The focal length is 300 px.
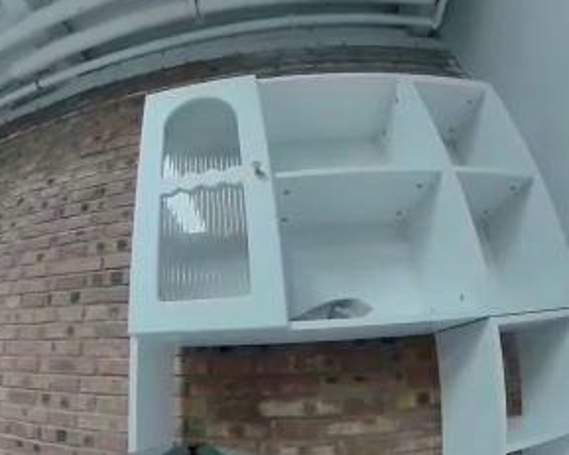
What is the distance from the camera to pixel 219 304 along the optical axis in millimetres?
505

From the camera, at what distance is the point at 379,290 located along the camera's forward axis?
2.618 feet

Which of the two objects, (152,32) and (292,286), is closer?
(292,286)

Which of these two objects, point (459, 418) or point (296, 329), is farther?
point (459, 418)

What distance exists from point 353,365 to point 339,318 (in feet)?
0.822

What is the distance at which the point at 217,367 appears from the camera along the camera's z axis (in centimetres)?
73.7

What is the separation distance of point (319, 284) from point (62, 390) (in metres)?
0.858

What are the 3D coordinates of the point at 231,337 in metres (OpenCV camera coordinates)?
(-0.104, 0.228, 0.584)

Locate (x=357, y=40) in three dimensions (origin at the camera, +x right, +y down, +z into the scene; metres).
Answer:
(0.371, -0.878, 1.396)

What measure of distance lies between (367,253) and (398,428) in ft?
1.578

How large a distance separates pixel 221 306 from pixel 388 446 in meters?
0.616

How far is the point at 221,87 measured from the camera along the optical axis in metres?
0.757

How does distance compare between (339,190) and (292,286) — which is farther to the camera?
(292,286)

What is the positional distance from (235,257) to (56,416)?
2.599 ft

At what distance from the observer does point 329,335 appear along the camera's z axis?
638mm

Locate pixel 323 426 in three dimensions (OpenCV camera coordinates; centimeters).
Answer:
(13.0, 50.7, 68.7)

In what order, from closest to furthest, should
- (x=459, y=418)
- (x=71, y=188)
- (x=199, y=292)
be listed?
(x=199, y=292) → (x=459, y=418) → (x=71, y=188)

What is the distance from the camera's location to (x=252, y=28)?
1.226 m

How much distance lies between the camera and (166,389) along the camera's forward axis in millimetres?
583

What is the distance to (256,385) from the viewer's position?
2.374 ft

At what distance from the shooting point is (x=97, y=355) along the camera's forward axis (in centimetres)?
72.0

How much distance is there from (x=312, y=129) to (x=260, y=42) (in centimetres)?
71.1

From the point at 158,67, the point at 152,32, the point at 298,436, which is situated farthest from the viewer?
the point at 158,67
